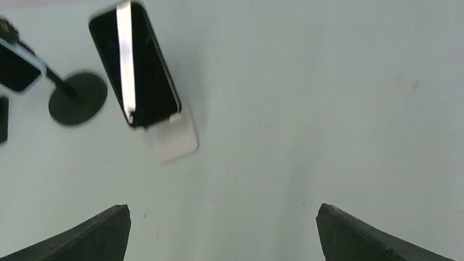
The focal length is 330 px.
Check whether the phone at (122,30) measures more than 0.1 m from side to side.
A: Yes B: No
B

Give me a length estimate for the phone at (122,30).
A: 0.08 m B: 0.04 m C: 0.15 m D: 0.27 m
C

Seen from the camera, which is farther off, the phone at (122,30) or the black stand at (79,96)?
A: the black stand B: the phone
A

